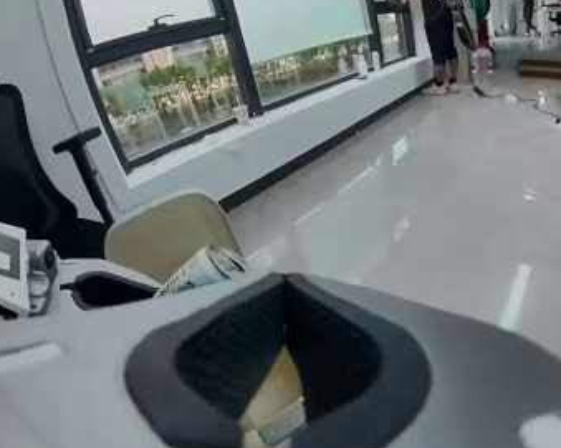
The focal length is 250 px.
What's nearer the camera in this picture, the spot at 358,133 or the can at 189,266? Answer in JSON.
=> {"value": "can at 189,266"}
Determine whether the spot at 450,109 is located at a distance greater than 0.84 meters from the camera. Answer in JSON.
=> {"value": true}
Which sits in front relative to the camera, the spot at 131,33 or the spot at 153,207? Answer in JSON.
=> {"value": "spot at 153,207"}
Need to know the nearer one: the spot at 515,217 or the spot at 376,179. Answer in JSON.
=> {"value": "spot at 515,217"}
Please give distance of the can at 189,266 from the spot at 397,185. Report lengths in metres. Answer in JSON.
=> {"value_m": 1.257}
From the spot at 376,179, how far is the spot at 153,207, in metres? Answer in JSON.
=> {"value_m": 1.274}
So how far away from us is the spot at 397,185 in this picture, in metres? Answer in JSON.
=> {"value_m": 1.243}
